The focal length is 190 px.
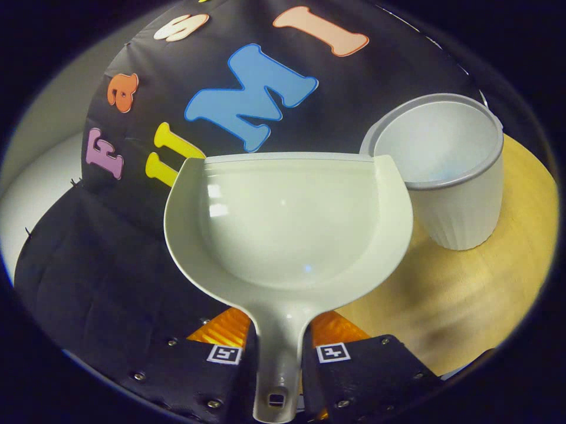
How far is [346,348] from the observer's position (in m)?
0.06

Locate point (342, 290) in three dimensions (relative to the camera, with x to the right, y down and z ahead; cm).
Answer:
(4.3, 6.3, 11.9)

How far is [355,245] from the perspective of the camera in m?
0.15

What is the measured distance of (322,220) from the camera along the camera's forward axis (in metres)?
0.16

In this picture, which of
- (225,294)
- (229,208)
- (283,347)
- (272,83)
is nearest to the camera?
(283,347)

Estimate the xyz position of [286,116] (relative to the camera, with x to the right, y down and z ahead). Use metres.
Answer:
(0.012, -0.354, 0.546)

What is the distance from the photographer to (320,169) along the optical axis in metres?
0.17

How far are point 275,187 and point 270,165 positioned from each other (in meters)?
0.03

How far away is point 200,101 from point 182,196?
0.55 metres

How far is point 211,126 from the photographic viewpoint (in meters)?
0.55

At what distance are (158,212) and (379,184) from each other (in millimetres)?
944

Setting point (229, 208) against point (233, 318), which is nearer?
point (233, 318)

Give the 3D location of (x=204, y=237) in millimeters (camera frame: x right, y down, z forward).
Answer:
(-74, 26, 165)

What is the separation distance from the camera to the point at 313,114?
0.54 m

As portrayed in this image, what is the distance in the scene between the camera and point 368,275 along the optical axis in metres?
0.12

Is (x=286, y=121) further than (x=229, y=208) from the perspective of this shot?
Yes

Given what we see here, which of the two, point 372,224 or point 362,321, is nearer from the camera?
point 372,224

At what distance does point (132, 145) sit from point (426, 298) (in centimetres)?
110.3

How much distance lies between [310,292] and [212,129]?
637 millimetres

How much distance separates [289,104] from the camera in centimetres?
51.8

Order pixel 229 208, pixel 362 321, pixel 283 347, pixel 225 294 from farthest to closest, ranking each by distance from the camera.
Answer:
pixel 362 321
pixel 229 208
pixel 225 294
pixel 283 347

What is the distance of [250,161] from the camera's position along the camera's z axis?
0.585ft

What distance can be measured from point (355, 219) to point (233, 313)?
129 mm
